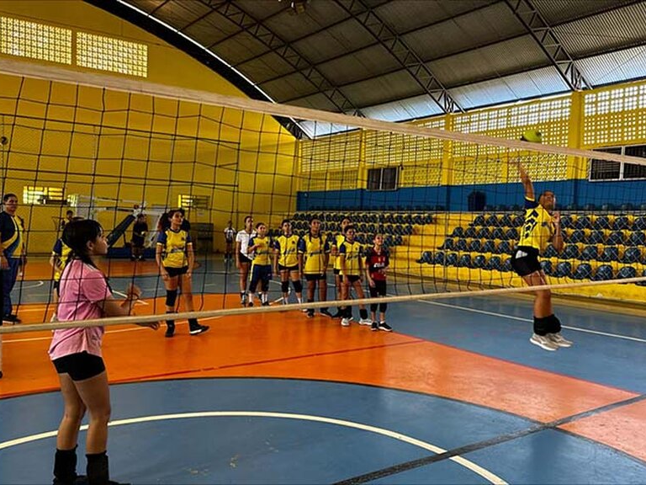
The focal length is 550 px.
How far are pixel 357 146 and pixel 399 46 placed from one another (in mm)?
3721

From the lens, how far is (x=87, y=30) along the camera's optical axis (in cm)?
1998

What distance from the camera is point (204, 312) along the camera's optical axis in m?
3.29

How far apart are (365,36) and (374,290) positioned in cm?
1330

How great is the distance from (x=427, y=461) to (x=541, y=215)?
2.68 m

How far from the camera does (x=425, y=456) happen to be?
12.6ft

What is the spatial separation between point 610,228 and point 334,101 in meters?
13.8

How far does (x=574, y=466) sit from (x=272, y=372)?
3.24m

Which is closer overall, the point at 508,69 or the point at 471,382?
the point at 471,382

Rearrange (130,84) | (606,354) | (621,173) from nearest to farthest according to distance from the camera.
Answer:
(130,84) < (606,354) < (621,173)

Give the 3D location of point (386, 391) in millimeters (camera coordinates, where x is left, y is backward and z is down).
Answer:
(-628, -5380, 1471)

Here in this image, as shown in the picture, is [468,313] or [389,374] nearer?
[389,374]

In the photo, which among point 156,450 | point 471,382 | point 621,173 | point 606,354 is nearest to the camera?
point 156,450

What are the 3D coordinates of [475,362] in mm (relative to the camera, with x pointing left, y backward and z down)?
(-1861, -6592, 1460)

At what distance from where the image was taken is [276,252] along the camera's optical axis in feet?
34.3

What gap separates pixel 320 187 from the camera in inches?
934

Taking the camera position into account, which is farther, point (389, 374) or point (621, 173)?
point (621, 173)

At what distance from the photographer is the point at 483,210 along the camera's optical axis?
15.9 meters

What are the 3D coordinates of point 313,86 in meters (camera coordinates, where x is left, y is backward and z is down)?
(0.39, -23.32, -6.61)

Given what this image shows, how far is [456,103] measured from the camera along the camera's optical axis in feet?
65.1

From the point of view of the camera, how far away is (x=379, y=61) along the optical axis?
20.2 meters

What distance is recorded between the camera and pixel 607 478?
354 centimetres

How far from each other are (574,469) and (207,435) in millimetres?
2649
